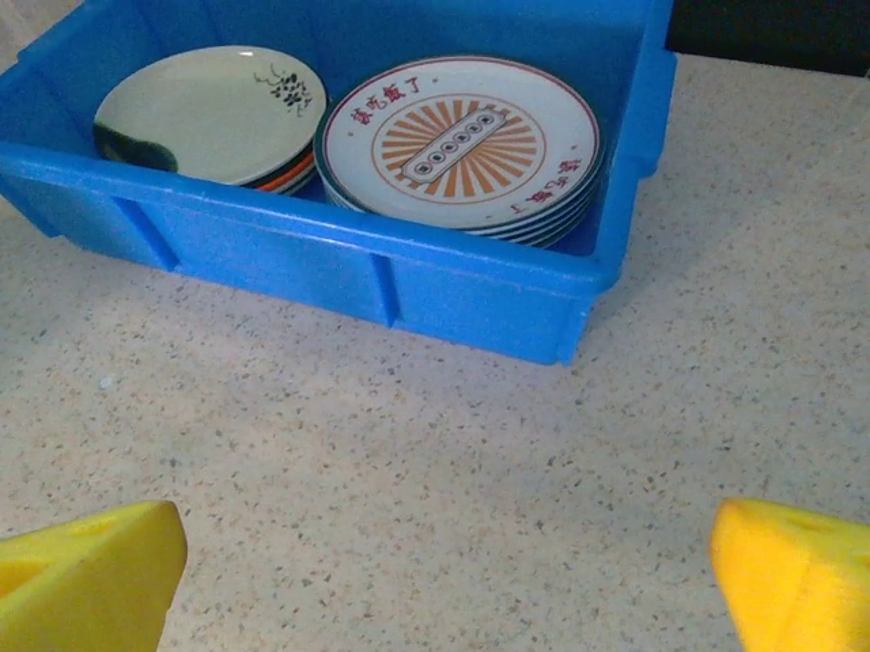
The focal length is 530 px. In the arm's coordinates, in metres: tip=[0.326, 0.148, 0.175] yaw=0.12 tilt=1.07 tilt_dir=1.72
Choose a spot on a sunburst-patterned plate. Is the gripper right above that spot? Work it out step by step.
Sunburst-patterned plate: at (472, 143)
Going straight down, the gripper lands at: (462, 628)
Offset right in the image ≈ 0.015 m
Offset up in the image ≈ 0.271 m
Image right, in the arm's axes = (cos(yaw), sin(yaw)) = (cos(0.12), sin(0.12)) = (0.993, 0.120)
Image up, in the arm's axes = (-sin(yaw), cos(yaw)) = (-0.120, 0.993)
Move = offset right · image right + offset up · image up = 0.015 · (0.993, 0.120) + 0.271 · (-0.120, 0.993) = (-0.018, 0.271) m
Goal = tip + move = (0.326, 0.148) + (-0.018, 0.271) = (0.308, 0.419) m
Distance to move = √((-0.018)² + 0.271²) = 0.272 m
Lined up (within 0.02 m)? 0.272 ≥ 0.02, so no
